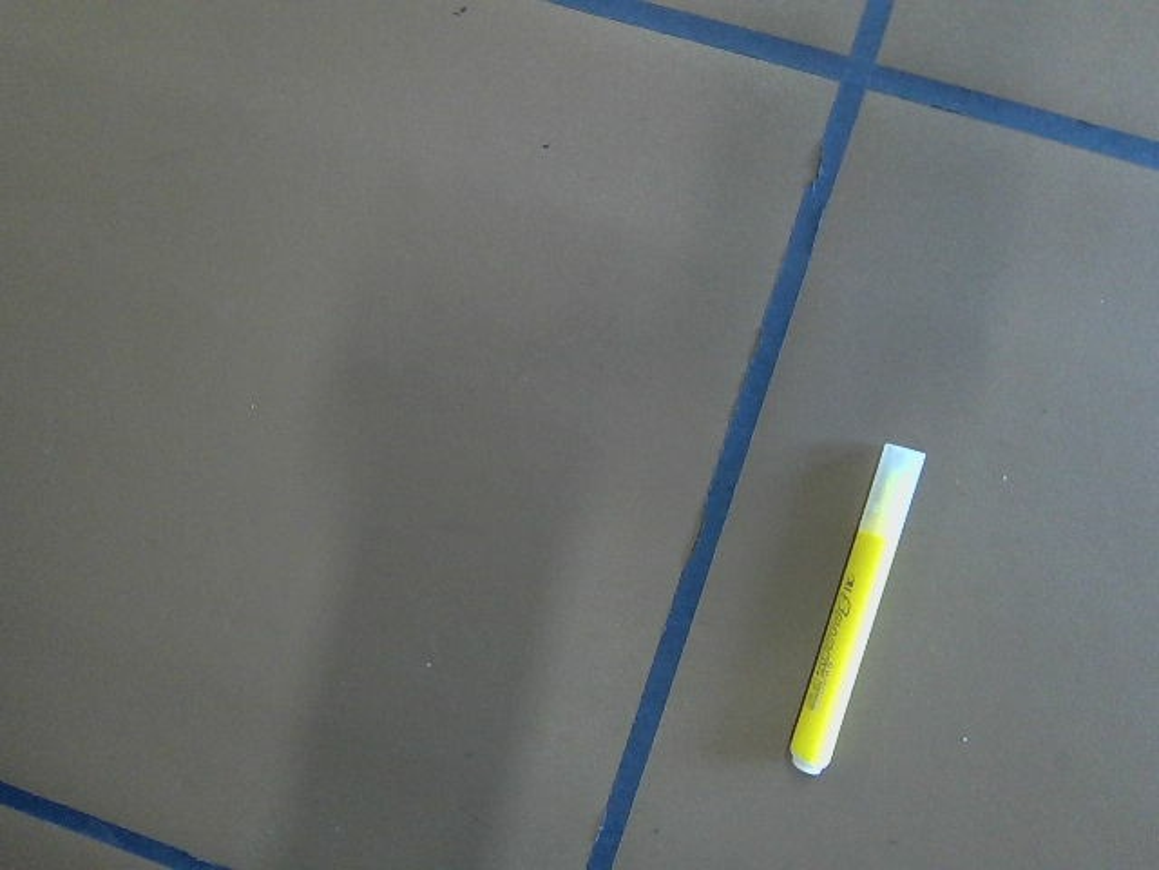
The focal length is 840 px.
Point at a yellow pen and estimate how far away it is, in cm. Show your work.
Location: (899, 466)
Opposite edges: (805, 770), (904, 448)
Size in pixels = sqrt((904 - 805)**2 + (770 - 448)**2) = 337 px
Actual size ~ 13.1 cm
Depth = focal length * actual size / size in pixels = 840 * 13.1 / 337 = 32.7 cm
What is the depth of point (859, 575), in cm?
32.2
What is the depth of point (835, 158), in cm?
32.8
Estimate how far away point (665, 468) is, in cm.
33.8
